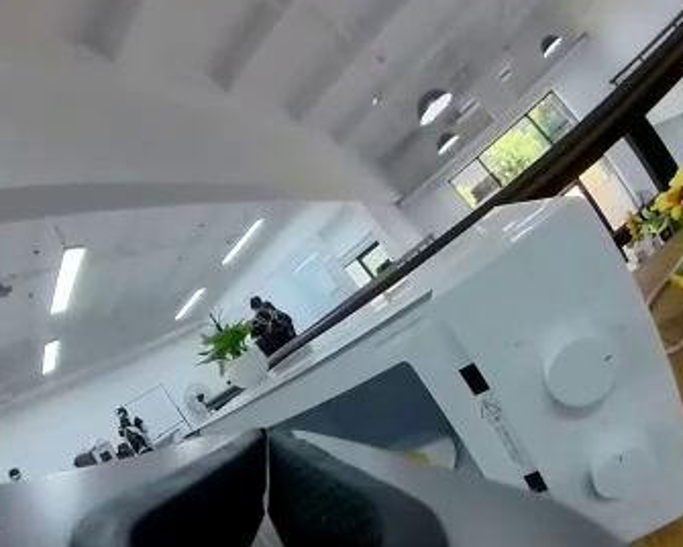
| the spot at pixel (276, 121)-the spot at pixel (249, 223) closer to camera | spot at pixel (276, 121) |
| farther from viewpoint the spot at pixel (139, 101) vs the spot at pixel (306, 72) | spot at pixel (306, 72) |
| distance the spot at pixel (139, 101) to the spot at pixel (64, 394) (metres) | 4.58 |
